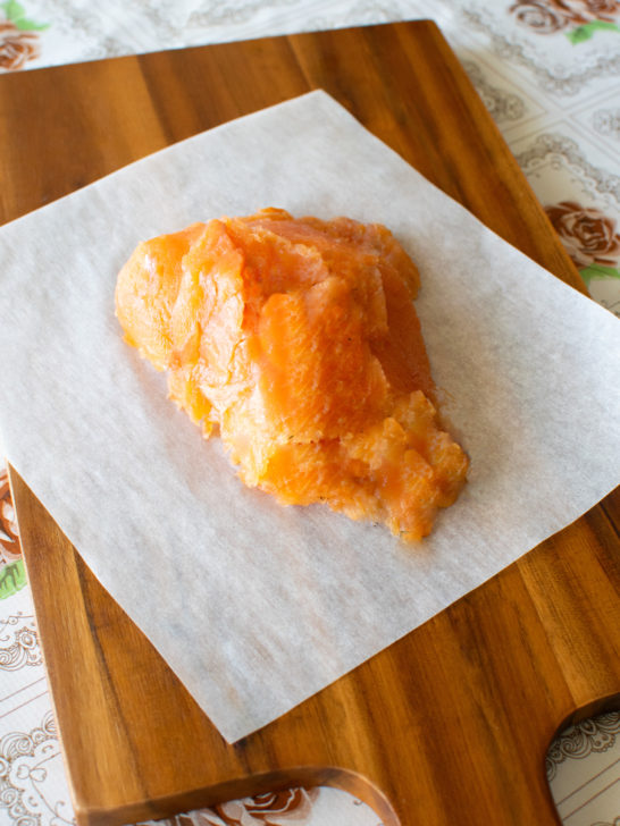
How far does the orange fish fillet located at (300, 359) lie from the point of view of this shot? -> 37.5 cm
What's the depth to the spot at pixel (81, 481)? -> 38.8 cm
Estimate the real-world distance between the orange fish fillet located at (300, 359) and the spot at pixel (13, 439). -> 10.0 cm
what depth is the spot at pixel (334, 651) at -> 35.6 cm
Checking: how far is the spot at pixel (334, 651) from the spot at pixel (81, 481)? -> 9.9 cm
